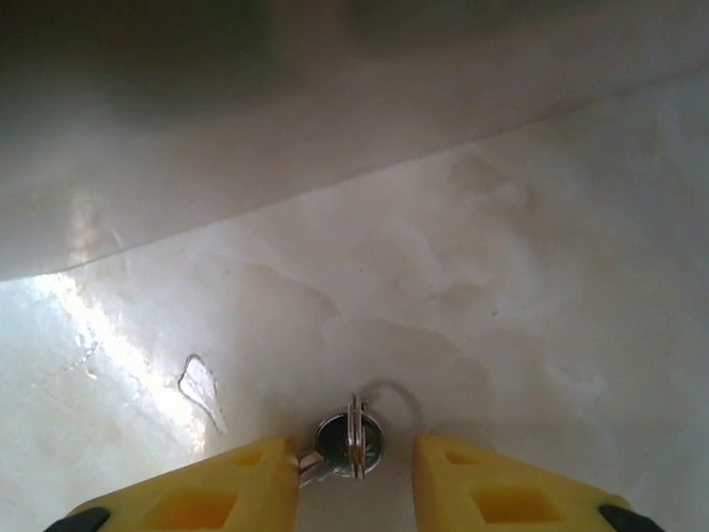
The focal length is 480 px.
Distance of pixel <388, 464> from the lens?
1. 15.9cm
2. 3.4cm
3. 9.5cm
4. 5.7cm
3
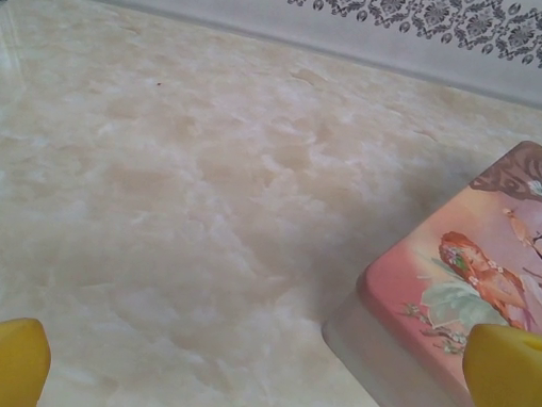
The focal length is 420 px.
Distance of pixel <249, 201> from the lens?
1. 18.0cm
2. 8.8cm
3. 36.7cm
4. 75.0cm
3
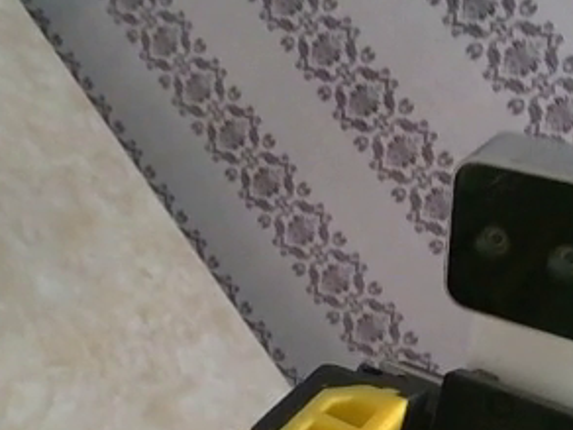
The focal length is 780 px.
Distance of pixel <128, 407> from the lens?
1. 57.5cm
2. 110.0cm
1
